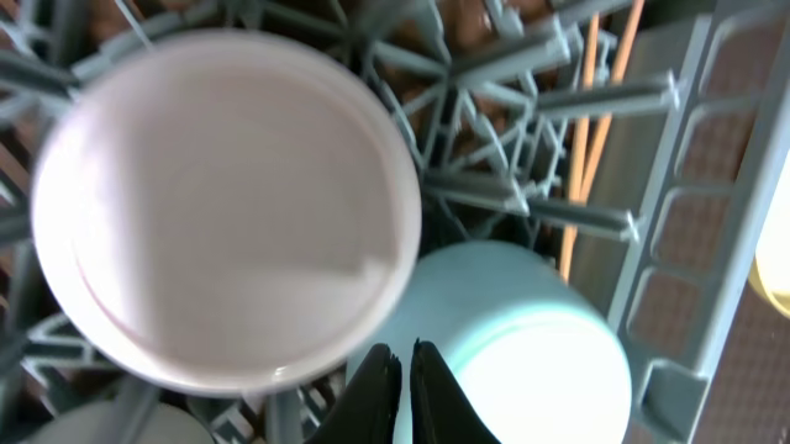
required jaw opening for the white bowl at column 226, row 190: 9.7cm.
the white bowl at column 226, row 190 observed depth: 10.3cm.
